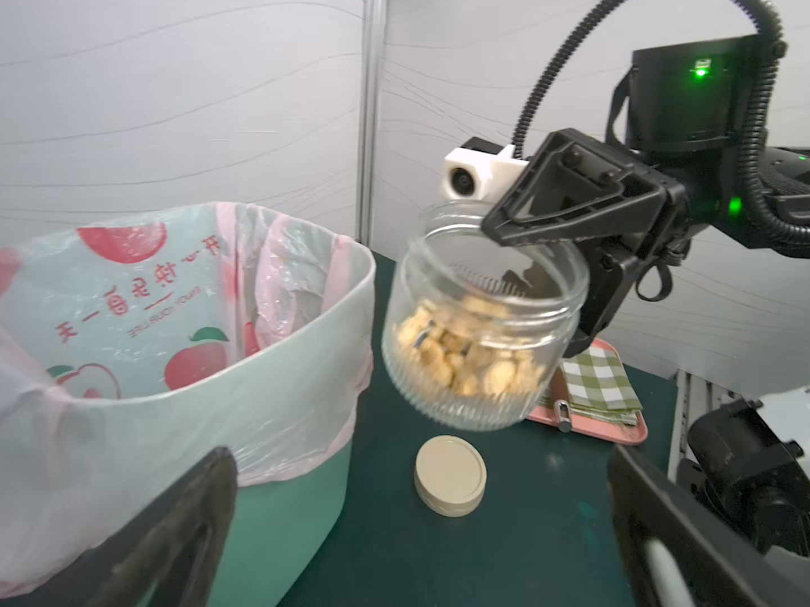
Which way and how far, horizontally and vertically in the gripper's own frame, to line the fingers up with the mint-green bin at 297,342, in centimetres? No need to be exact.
left: 7 centimetres; down: 4 centimetres
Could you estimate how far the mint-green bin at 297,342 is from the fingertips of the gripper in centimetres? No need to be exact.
around 13 centimetres
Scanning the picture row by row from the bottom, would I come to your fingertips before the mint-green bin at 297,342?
yes
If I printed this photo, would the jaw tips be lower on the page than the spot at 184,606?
no
